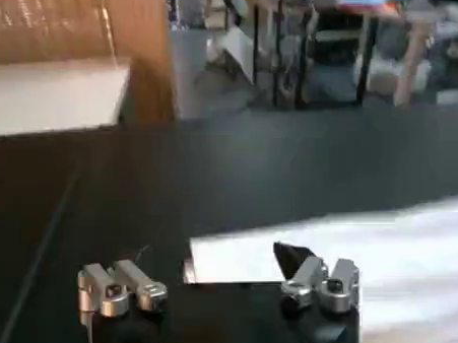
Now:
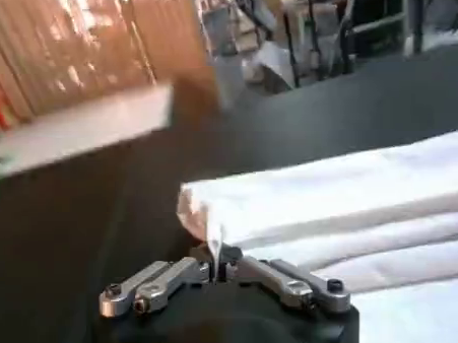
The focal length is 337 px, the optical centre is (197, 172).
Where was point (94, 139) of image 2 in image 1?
[40, 118]
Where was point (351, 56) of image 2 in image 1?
[310, 61]
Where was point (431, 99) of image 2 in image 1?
[342, 160]
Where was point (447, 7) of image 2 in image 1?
[397, 37]
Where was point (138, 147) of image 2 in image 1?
[84, 142]
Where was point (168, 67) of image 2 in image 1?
[129, 42]
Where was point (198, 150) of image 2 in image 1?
[141, 161]
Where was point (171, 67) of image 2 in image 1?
[132, 43]
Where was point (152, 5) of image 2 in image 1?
out of view
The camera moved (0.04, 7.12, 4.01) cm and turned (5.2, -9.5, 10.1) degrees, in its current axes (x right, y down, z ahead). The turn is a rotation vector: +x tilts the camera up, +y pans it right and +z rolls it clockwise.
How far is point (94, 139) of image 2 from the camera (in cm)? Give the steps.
Same point in image 1: (40, 118)
Lens distortion: small
Without the rotation = (40, 118) rotated by (-5.2, 9.5, -10.1) degrees = (100, 173)
Shift in y = 173 - 139 = 34 px
Pixels from centre = 173 - 172 = 1 px
Depth = (focal length * move down - pixels from centre * move ahead) / shift = (337 * 7.12 - 1 * 4.01) / 34 = (2399.44 - 4.01) / 34 = 2395.43 / 34 = 70.5 cm
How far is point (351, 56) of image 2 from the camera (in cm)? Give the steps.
Same point in image 1: (310, 61)
Lens distortion: small
Without the rotation = (310, 61) rotated by (-5.2, 9.5, -10.1) degrees = (352, 64)
Shift in y = 64 - 56 = 8 px, too small to triangulate
Estimated depth: about 372.2 cm
